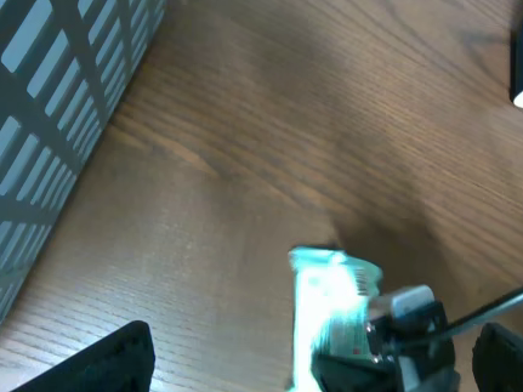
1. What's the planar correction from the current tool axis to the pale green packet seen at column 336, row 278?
2.3 centimetres right, 13.5 centimetres down.
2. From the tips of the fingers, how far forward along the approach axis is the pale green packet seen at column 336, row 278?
Around 20.8 centimetres.
